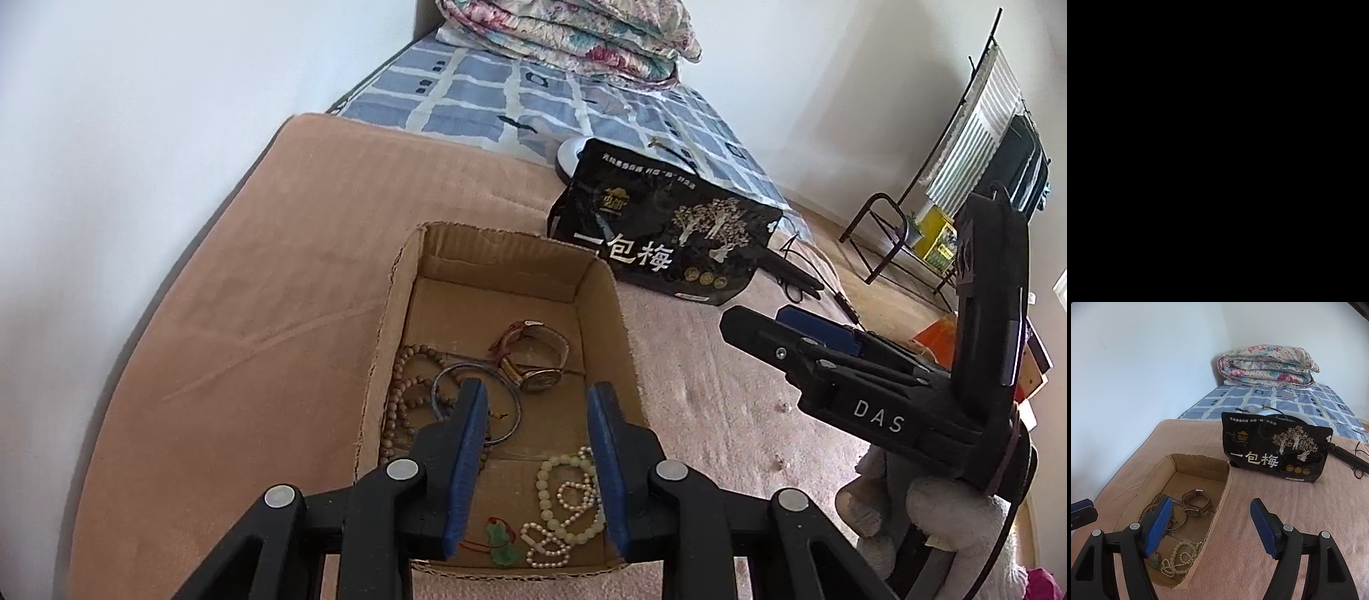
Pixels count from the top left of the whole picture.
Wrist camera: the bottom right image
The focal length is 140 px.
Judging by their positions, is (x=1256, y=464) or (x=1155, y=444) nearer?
(x=1256, y=464)

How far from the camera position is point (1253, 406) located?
646mm

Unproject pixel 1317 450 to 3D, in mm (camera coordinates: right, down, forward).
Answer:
(195, -4, 235)

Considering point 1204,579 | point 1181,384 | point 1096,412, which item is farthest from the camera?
point 1181,384

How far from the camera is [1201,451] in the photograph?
1.393ft

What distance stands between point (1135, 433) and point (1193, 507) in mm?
395

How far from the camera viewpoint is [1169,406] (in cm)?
63.4

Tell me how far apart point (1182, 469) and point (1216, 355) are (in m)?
1.030

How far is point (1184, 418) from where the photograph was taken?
0.668m

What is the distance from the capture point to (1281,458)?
0.281 metres

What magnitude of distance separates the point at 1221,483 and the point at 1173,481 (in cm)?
12.6

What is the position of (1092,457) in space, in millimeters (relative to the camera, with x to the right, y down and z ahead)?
(-413, 11, 320)

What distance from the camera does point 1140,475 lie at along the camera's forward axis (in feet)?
1.235

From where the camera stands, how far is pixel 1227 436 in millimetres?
314

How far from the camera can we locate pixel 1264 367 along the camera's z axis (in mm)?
840

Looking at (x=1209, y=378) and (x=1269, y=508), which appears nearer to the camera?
(x=1269, y=508)

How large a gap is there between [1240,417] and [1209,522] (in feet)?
0.709

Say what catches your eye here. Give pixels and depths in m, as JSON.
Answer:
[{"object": "black snack bag", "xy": [1275, 451], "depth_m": 0.283}, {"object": "brown-strap watch", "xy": [1196, 502], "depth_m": 0.285}, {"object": "folded floral quilt", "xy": [1268, 367], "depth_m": 0.830}, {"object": "open cardboard box", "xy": [1222, 499], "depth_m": 0.228}]
